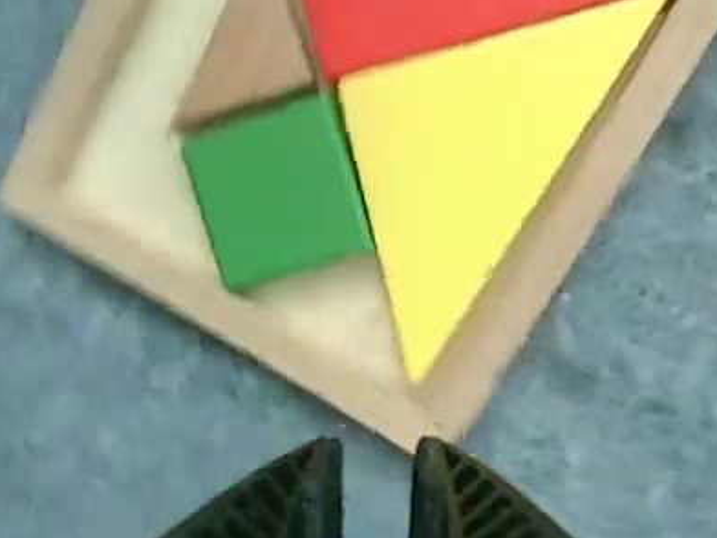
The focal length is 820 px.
In this photo, the way the brown triangle at (x=256, y=52) must go, left or right, to reach the yellow triangle at (x=485, y=163) is right.
From the green square at (x=275, y=189), the spot where the brown triangle at (x=256, y=52) is lies, in the camera's frame, 0 centimeters left, 3 centimeters up and 0 centimeters back.
the on-screen vertical direction for getting the brown triangle at (x=256, y=52) to the yellow triangle at (x=485, y=163) is down
